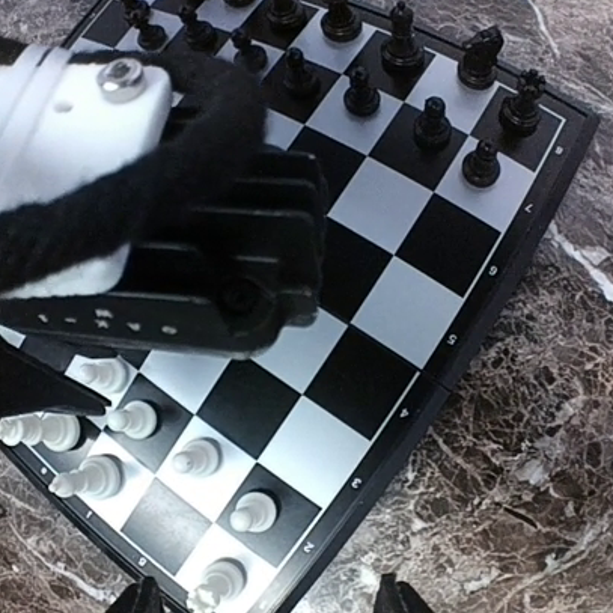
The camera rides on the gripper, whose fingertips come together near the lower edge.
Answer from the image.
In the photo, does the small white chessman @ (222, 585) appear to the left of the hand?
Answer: Yes
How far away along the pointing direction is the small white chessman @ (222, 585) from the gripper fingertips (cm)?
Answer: 6.6 centimeters from the fingertips.
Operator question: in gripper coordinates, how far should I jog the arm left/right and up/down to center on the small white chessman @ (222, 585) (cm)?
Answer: Move 1.8 centimeters left and 7.7 centimeters down.
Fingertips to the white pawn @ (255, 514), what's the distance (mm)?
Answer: Roughly 95 millimeters.
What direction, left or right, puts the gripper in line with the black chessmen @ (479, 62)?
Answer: Right.
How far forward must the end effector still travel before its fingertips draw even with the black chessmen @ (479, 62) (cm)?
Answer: About 15.0 centimeters, forward only.
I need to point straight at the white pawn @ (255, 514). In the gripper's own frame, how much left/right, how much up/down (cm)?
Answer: It's 0.5 centimeters left and 5.1 centimeters down in the gripper's frame.
